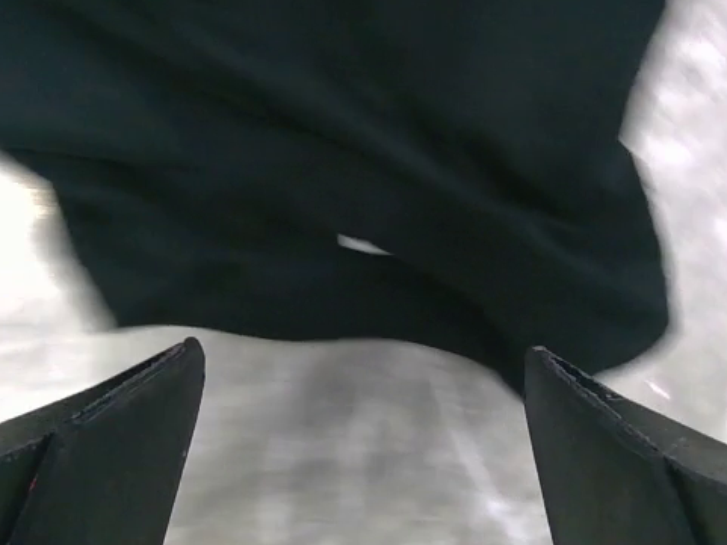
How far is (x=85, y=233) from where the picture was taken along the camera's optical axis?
0.625 feet

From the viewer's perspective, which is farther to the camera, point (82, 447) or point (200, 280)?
point (200, 280)

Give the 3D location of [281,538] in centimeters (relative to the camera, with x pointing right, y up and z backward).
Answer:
(-2.9, -9.6, -21.1)

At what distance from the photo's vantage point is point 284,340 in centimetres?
20.9

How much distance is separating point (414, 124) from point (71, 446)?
162 mm

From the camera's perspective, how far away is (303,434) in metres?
0.212

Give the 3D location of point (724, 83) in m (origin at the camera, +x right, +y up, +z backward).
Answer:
(0.159, 0.083, -0.254)

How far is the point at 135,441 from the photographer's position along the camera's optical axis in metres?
0.110

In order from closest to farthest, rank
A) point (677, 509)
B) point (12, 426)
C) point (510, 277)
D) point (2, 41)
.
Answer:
1. point (677, 509)
2. point (12, 426)
3. point (2, 41)
4. point (510, 277)

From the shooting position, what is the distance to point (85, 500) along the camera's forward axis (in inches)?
3.66

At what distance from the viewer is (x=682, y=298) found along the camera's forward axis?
9.95 inches

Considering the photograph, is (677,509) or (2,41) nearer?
(677,509)

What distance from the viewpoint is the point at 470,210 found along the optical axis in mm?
218

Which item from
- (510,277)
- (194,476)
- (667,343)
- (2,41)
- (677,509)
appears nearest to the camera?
(677,509)

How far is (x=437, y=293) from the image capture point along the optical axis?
8.74 inches

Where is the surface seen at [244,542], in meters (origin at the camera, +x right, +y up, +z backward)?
(-0.042, -0.096, -0.208)

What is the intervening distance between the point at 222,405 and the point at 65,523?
0.117 metres

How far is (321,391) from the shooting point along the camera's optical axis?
0.213 m

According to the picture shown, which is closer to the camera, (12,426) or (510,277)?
(12,426)

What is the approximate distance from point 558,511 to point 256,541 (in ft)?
0.425

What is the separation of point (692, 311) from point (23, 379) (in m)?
0.262

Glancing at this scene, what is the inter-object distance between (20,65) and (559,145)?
184 mm
